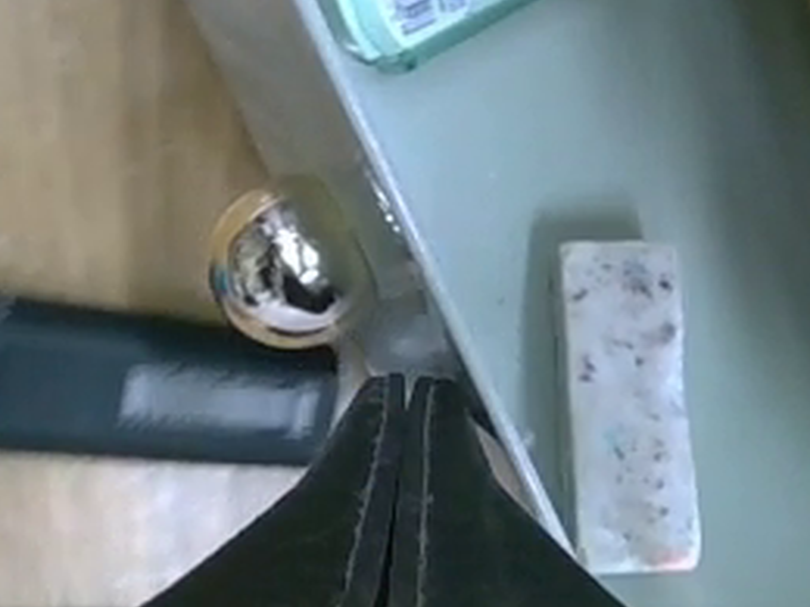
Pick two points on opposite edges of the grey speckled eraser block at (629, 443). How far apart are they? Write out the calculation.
True span: about 5.1 cm
Edges: (615, 243), (639, 569)
Span in pixels = sqrt((639 - 615)^2 + (569 - 243)^2) = 327 px
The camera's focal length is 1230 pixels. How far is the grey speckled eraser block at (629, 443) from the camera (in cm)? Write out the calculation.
Depth = focal length * true span / span in pixels = 1230 * 5.1 / 327 = 19.2 cm
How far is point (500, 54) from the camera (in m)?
0.200
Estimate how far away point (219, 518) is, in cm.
22.7
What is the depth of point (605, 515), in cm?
19.1
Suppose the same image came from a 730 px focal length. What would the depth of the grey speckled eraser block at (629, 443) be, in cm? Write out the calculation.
Depth = focal length * true span / span in pixels = 730 * 5.1 / 327 = 11.4 cm
